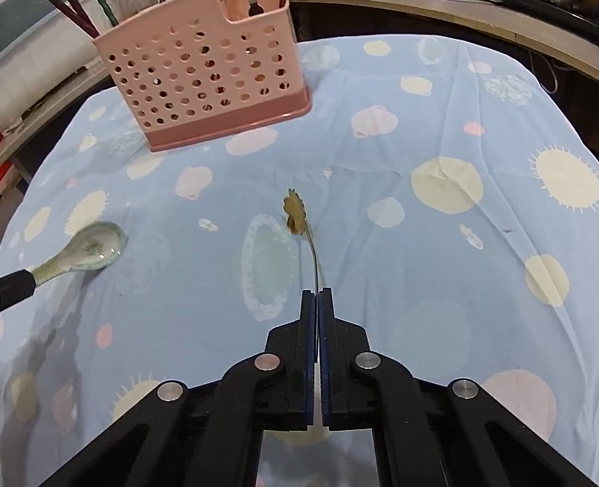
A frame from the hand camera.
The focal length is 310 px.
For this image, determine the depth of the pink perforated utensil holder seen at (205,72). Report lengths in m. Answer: 0.235
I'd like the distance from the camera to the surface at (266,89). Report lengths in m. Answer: 0.259
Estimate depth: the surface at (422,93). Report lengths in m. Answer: 0.260
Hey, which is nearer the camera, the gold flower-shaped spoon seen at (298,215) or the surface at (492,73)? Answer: gold flower-shaped spoon seen at (298,215)
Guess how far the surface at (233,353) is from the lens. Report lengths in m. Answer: 0.163
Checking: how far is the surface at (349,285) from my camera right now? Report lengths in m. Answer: 0.170
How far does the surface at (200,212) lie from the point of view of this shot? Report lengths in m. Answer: 0.231
